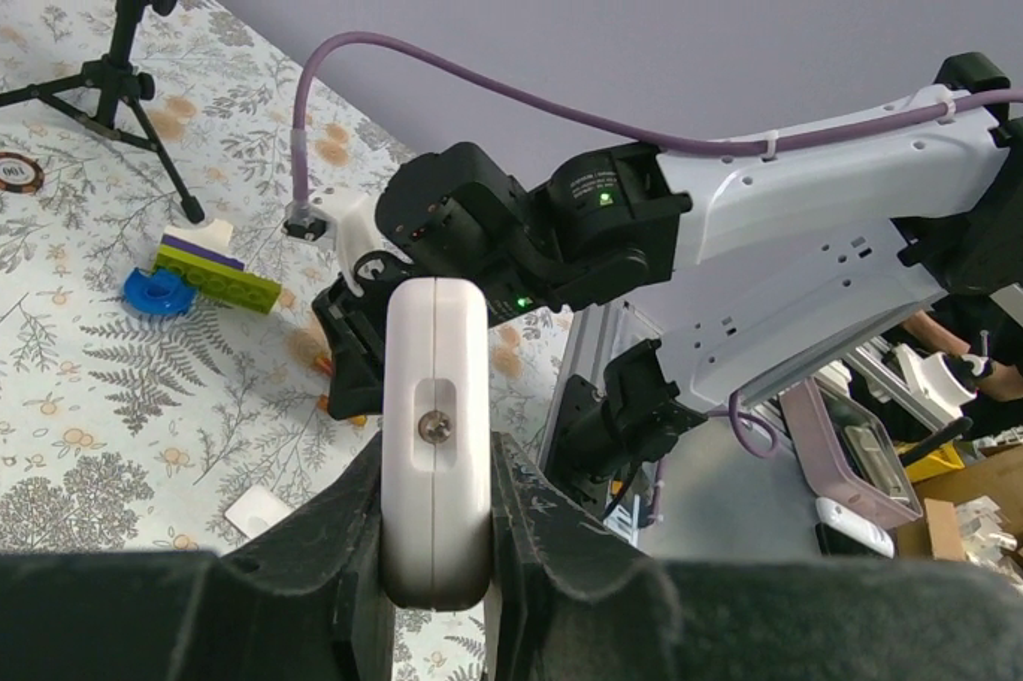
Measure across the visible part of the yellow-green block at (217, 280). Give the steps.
Physical size ≈ 9.4 cm
Endpoints: (155, 260), (276, 300)
Apparent size = √((276 − 155)² + (300 − 260)²) = 127 px
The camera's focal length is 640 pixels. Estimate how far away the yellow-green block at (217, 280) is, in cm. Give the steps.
Depth = focal length × physical size / apparent size = 640 × 9.4 / 127 = 47.4 cm
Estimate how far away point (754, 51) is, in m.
0.668
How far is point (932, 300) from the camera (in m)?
0.431
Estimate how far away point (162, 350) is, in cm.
47.1
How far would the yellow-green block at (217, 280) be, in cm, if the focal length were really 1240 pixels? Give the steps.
Depth = focal length × physical size / apparent size = 1240 × 9.4 / 127 = 91.8 cm
